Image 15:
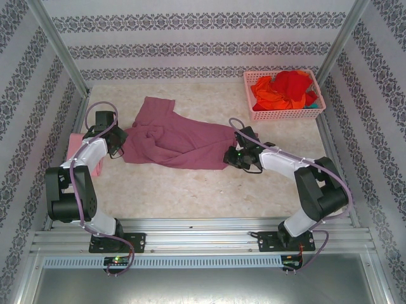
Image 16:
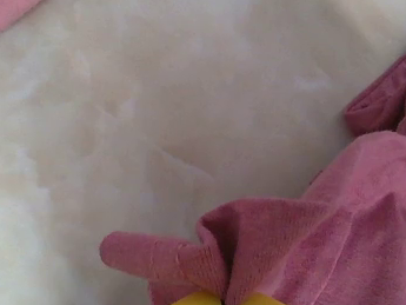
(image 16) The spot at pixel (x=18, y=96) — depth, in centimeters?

15.4 centimetres

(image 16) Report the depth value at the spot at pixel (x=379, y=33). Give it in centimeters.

20.3 centimetres

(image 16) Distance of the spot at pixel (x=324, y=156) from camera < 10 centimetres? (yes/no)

No

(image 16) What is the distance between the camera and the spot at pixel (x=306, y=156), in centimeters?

19.1 centimetres

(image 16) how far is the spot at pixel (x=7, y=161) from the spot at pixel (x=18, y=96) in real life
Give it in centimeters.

2.2 centimetres

